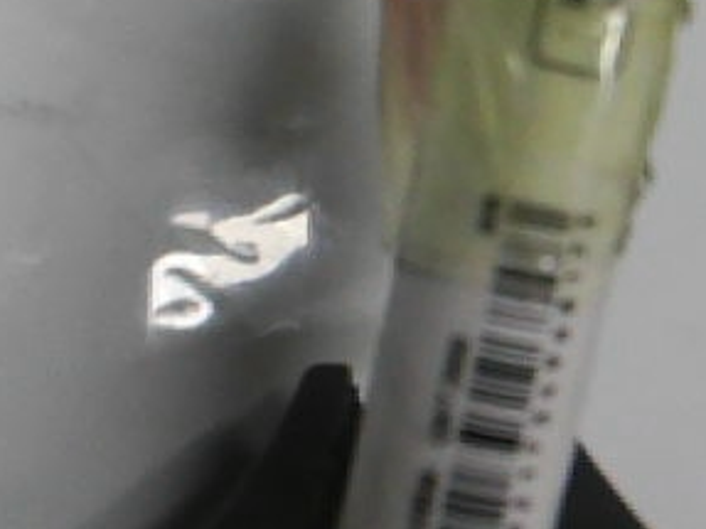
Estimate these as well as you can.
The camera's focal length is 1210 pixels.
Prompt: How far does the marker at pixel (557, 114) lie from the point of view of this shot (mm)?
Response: 69 millimetres

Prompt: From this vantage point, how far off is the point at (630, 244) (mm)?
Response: 144 millimetres

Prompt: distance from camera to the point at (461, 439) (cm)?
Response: 7.4 centimetres

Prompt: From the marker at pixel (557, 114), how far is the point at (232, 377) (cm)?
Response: 5.9 centimetres

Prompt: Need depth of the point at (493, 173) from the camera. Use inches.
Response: 2.8 inches

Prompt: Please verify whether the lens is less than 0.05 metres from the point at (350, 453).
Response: no

